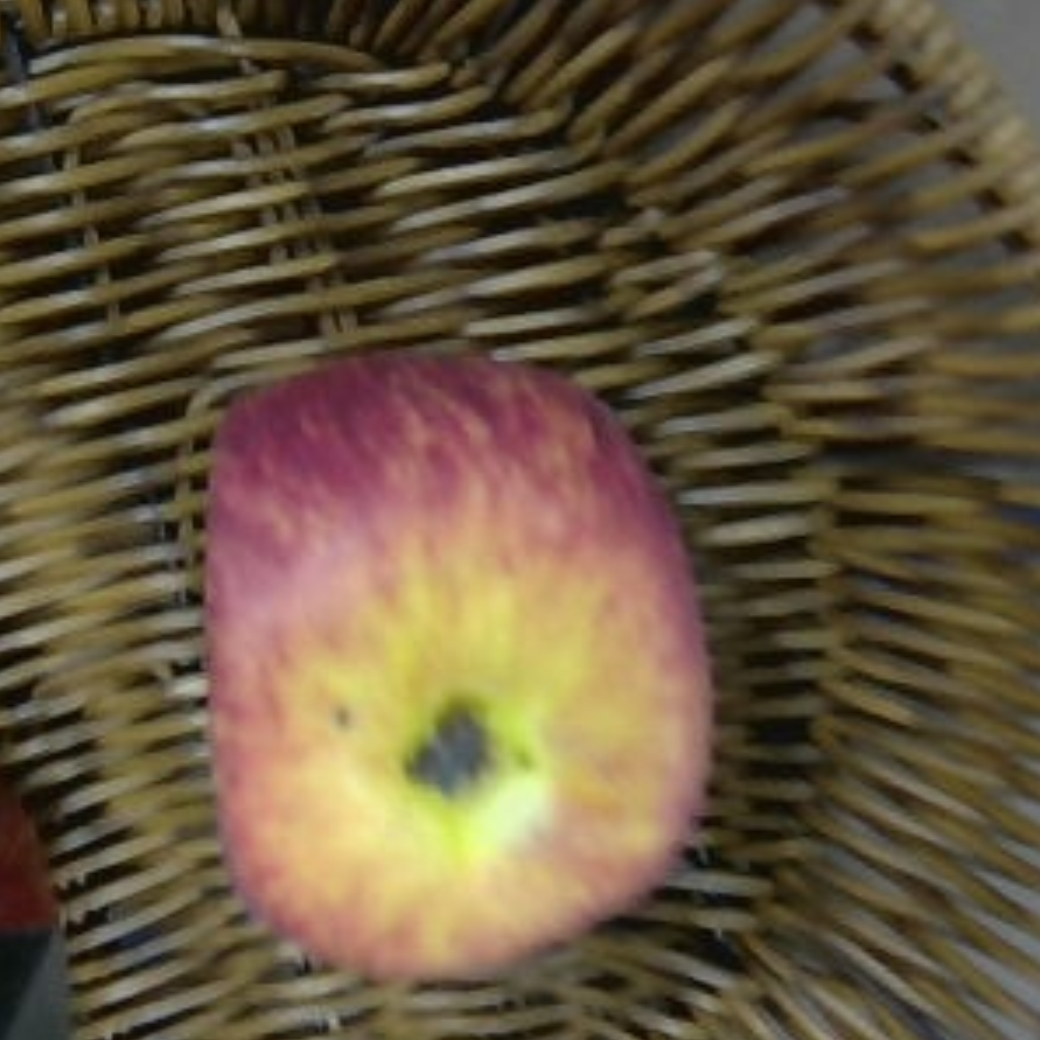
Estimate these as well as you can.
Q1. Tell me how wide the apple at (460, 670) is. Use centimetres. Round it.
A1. Close to 5 centimetres.

